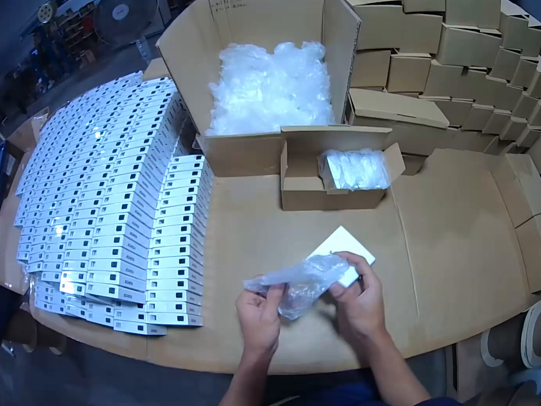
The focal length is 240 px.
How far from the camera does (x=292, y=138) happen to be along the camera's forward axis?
17.99 inches

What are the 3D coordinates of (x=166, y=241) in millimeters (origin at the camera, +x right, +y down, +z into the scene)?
(-209, 74, 447)

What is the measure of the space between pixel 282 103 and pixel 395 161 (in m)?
0.290

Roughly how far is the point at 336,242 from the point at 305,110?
315 mm

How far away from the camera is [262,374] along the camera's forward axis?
30.9cm

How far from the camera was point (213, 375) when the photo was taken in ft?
1.335

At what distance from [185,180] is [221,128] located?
0.461 ft

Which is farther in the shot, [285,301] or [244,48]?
[244,48]

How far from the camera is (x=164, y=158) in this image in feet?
1.695

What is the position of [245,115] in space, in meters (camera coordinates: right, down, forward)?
(-0.056, -0.190, 0.501)

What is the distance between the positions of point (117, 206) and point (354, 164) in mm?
474

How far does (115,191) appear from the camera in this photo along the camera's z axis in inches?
16.03

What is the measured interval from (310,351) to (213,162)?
1.618 feet

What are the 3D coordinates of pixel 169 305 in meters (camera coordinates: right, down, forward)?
(-0.185, 0.182, 0.381)

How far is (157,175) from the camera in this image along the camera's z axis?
19.37 inches

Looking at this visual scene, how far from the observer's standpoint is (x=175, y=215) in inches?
18.50

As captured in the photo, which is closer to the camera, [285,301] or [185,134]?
[285,301]

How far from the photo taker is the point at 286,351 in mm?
395

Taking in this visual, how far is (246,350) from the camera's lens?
1.004ft

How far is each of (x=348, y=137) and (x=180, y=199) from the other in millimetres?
374
